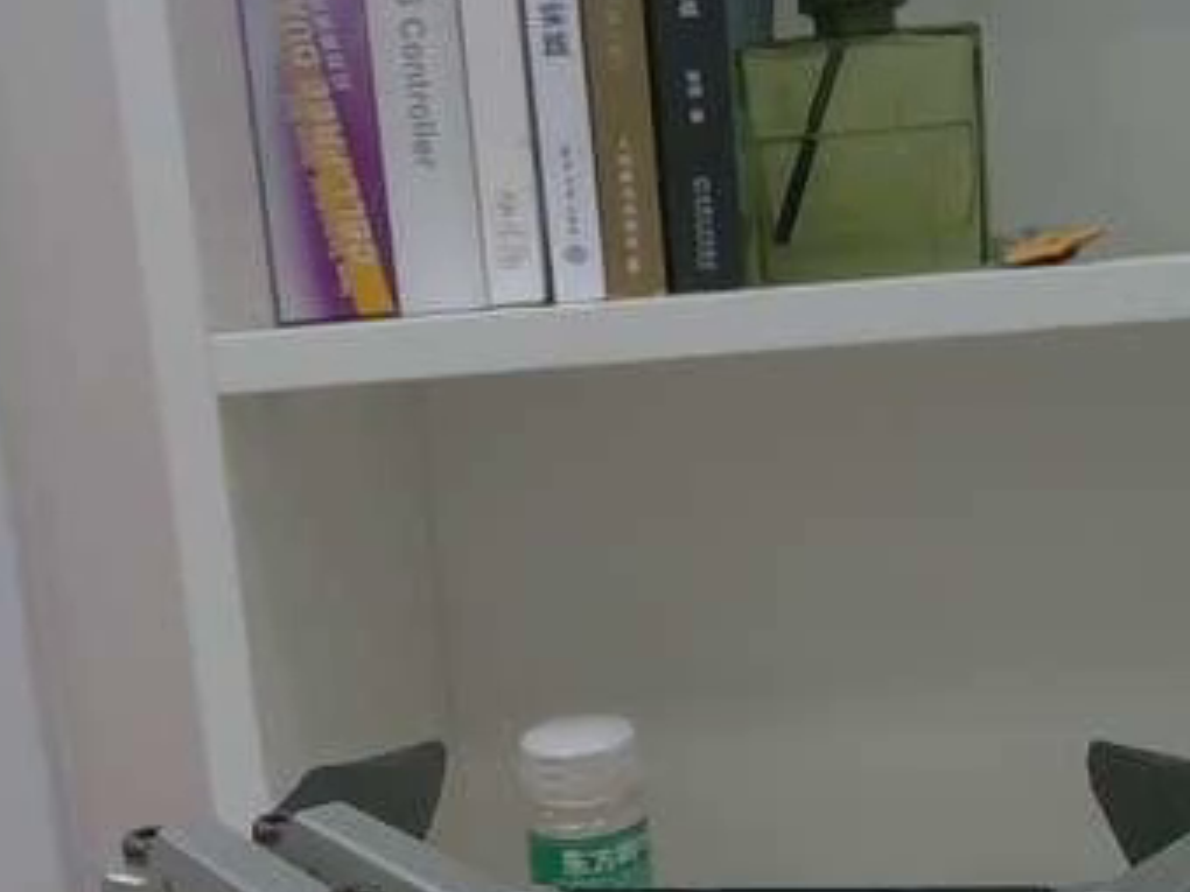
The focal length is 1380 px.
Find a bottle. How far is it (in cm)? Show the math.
Position in the image: (579, 781)
Endpoints: (534, 810), (642, 798)
Size in pixels = √((642 − 534)² + (810 − 798)²) = 109 px
Real size ≈ 3.6 cm
Depth = focal length × real size ÷ size in pixels = 1380 × 3.6 ÷ 109 = 45.6 cm
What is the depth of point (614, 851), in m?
0.453
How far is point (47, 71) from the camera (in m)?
0.656
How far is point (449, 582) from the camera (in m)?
0.669
